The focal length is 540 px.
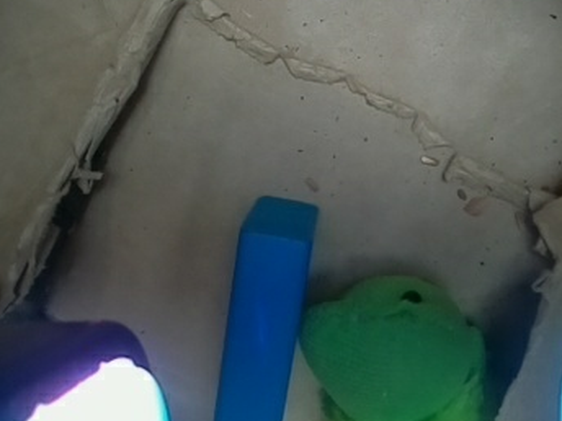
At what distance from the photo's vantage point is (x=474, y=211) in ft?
0.43

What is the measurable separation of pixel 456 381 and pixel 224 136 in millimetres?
79

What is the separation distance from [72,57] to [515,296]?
12.5 centimetres

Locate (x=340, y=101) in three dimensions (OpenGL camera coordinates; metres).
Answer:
(0.014, 0.026, -0.130)

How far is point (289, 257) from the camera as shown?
114mm

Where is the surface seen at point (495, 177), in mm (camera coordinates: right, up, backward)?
(53, 8, -128)

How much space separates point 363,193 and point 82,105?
7.2cm

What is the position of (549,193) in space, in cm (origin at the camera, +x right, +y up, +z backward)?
(6.5, 0.4, -12.5)

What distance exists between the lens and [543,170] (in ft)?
0.41

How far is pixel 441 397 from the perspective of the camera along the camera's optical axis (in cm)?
12.0

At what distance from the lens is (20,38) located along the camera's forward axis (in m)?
0.13

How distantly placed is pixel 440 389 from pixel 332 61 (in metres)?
0.08

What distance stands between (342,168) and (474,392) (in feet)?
0.20

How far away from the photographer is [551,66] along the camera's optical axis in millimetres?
119

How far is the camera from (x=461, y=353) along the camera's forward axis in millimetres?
119

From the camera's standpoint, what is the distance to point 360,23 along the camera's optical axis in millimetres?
124

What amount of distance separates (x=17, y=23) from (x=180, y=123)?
46mm

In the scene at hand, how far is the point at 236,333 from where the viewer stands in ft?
0.39
